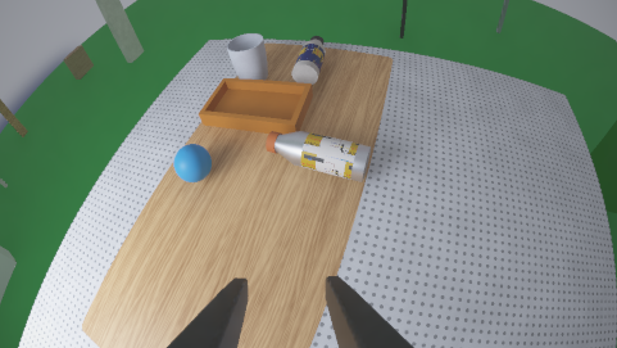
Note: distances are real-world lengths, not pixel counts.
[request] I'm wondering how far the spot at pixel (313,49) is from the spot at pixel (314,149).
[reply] 24.3 cm
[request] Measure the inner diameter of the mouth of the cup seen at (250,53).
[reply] 6.5 cm
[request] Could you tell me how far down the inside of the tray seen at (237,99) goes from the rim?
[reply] 1.9 cm
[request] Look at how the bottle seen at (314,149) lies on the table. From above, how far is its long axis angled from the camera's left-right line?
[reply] 20 deg
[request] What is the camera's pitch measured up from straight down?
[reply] 34 deg
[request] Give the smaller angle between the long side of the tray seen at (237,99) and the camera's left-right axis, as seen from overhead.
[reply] 15 deg
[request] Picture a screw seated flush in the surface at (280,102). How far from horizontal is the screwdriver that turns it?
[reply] 90 deg
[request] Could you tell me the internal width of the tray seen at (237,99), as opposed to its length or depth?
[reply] 8.2 cm
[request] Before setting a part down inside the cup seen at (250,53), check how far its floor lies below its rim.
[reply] 8.1 cm
